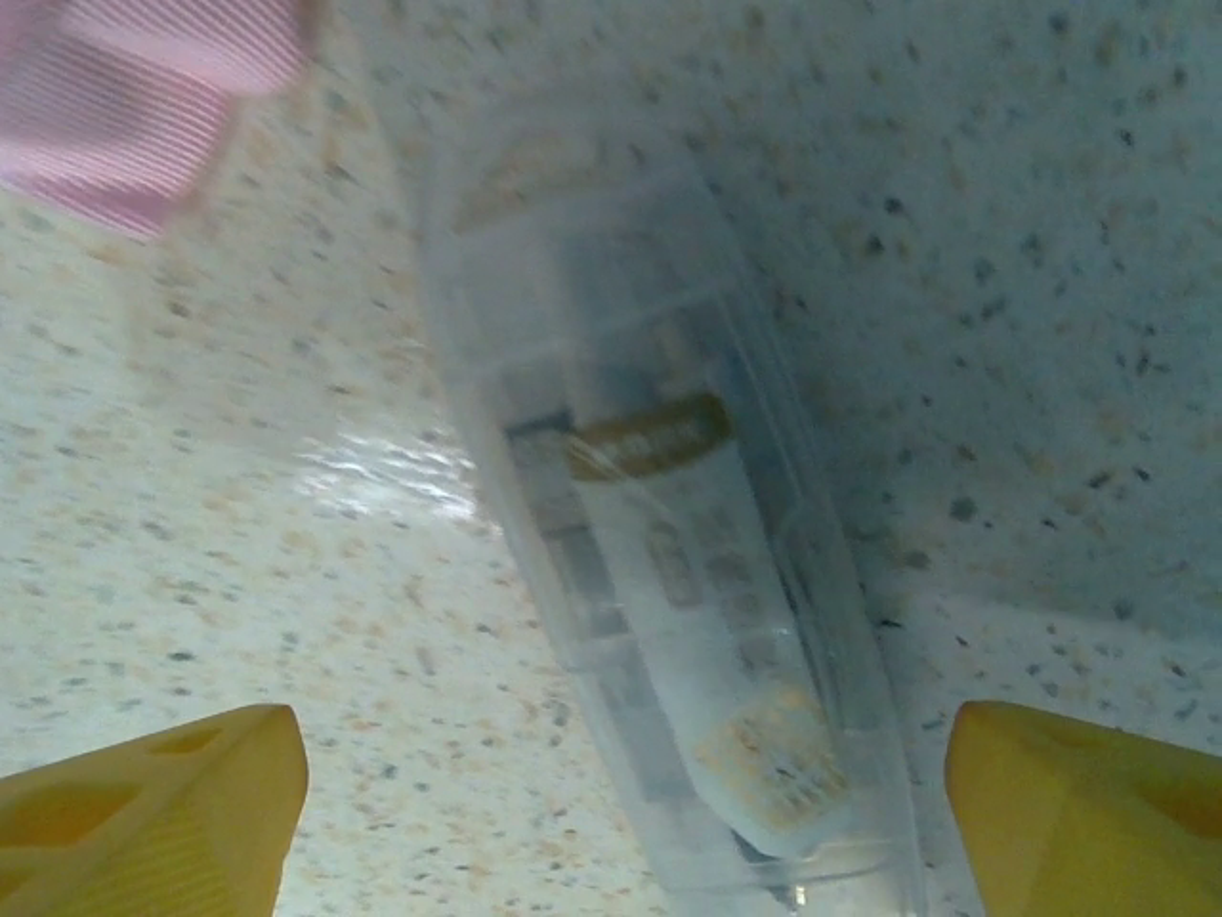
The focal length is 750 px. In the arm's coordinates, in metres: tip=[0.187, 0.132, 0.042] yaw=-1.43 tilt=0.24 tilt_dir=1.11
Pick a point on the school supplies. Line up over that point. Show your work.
School supplies: pixel (659, 554)
Where the gripper would land: (644, 676)
Error right in the image: about 0.002 m
Error up in the image: about 0.019 m
Image right, in the arm's axes = (cos(yaw), sin(yaw)) = (cos(-1.43), sin(-1.43)) = (0.140, -0.990)
Image up, in the arm's axes = (-sin(yaw), cos(yaw)) = (0.990, 0.140)
Move = error right * image right + error up * image up = 0.002 * (0.140, -0.990) + 0.019 * (0.990, 0.140) = (0.019, 0.001) m
New position = tip + move = (0.187, 0.132) + (0.019, 0.001) = (0.206, 0.133) m
Distance to move = sqrt(0.019^2 + 0.001^2) = 0.019 m
Lined up to begin with (within 0.02 m)? 0.019 < 0.02, so yes
